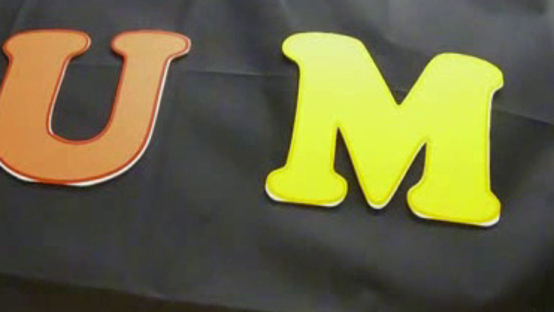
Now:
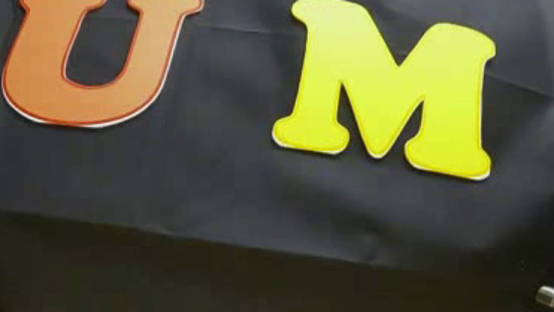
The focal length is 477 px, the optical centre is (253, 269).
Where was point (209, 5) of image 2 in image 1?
[196, 46]
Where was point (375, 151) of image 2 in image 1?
[376, 201]
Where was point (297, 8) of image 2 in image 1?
[289, 45]
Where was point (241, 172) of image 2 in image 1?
[233, 229]
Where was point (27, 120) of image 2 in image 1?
[15, 178]
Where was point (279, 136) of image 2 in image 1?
[273, 189]
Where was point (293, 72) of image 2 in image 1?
[286, 117]
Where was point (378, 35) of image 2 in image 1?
[376, 70]
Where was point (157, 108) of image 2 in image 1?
[145, 162]
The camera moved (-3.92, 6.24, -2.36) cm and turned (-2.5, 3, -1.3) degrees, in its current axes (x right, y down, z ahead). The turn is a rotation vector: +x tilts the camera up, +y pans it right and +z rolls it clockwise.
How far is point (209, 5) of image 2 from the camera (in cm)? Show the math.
Same point in image 1: (196, 46)
Lens distortion: too large to triangulate
Estimated depth ≈ 62.4 cm
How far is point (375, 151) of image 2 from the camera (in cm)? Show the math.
Same point in image 1: (376, 201)
Lens distortion: too large to triangulate
Estimated depth ≈ 65.2 cm
